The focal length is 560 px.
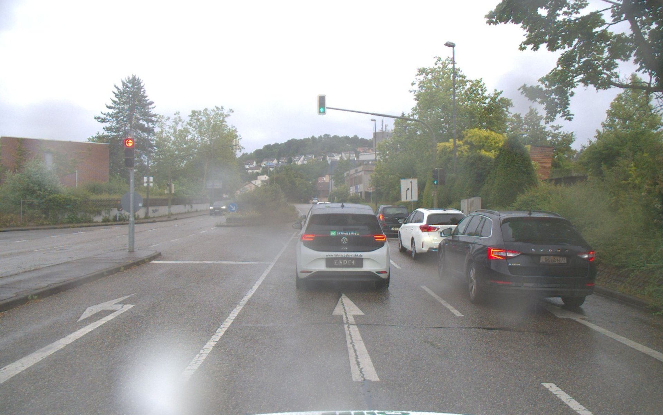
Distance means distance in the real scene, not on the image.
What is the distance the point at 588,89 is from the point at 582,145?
10.8 meters

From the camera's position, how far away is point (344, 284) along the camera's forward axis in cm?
982

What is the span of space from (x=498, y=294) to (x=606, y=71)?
30.9 feet

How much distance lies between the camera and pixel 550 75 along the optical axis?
15830 mm

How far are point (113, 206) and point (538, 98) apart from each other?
3845 centimetres

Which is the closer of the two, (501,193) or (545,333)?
(545,333)

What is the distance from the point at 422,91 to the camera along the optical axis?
58.7m

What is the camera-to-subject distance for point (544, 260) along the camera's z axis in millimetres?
8093

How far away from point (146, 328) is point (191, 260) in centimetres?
843

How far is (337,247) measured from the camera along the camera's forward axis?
381 inches

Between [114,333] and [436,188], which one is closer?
[114,333]

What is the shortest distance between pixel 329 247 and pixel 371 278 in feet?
2.96

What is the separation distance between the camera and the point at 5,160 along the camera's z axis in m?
71.7

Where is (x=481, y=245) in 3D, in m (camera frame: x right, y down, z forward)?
(2.17, 0.60, 8.37)

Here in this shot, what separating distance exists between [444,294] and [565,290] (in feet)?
7.29

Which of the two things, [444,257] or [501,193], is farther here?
[501,193]

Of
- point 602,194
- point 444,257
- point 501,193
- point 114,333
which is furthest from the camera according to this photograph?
point 501,193

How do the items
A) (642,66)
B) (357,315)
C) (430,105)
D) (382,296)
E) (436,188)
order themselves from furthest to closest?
(430,105), (436,188), (642,66), (382,296), (357,315)

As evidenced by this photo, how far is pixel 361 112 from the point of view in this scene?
29478 mm

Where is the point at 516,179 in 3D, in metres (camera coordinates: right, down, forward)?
(8.21, -1.06, 25.51)

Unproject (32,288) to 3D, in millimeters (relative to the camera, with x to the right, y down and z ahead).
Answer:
(-4973, 1322, 9123)

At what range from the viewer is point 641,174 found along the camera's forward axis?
40.1 ft

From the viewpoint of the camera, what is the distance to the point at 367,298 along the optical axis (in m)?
9.57
